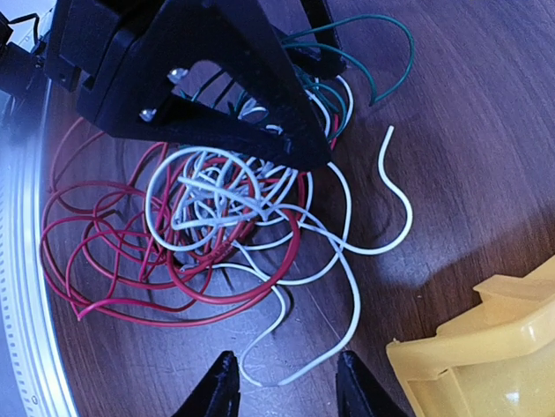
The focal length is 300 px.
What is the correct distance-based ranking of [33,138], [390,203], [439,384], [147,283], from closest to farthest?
[439,384]
[390,203]
[147,283]
[33,138]

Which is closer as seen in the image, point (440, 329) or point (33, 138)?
point (440, 329)

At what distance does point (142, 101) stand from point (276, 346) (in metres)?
0.132

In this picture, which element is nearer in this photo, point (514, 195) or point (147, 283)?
point (514, 195)

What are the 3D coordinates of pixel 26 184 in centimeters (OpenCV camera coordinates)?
(-28.0, -2.6, 25.2)

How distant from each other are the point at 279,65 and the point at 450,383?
0.118m

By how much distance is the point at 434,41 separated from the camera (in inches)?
5.85

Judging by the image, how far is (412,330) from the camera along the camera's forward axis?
0.129m

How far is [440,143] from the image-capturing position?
0.140 meters

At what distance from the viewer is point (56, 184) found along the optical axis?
0.230 meters

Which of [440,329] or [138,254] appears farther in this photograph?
[138,254]

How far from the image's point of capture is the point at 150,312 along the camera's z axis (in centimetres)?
17.5

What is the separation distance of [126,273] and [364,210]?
0.159 meters

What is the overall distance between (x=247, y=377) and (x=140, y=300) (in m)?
0.086

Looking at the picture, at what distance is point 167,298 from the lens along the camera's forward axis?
17.2 cm

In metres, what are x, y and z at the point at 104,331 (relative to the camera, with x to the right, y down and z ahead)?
(-0.130, 0.091, 0.185)

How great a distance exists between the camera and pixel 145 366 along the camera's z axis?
0.170 meters

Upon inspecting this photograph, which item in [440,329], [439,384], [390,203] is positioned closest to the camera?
[439,384]

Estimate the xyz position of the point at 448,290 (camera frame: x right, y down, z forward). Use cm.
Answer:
(8.4, 4.1, 12.7)

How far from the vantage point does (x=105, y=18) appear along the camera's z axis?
0.051 m

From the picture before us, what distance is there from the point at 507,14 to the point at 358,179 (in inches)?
6.73

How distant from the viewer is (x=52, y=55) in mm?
64

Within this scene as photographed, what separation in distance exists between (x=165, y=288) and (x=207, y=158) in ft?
0.278
